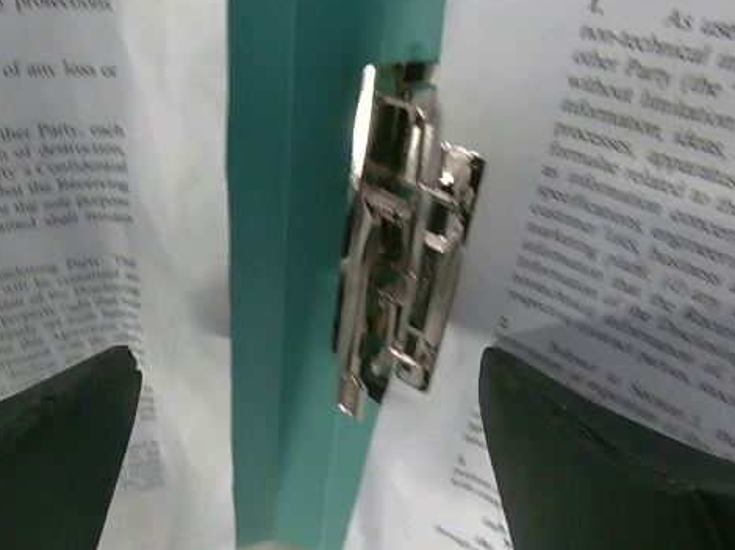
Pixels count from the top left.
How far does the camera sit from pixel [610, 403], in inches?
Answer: 5.3
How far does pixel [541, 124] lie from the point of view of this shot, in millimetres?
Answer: 120
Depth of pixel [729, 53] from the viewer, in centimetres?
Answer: 9.7
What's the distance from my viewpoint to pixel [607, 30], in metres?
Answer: 0.107
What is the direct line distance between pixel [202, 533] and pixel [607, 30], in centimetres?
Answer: 20.9
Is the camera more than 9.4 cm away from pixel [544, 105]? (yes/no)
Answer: yes
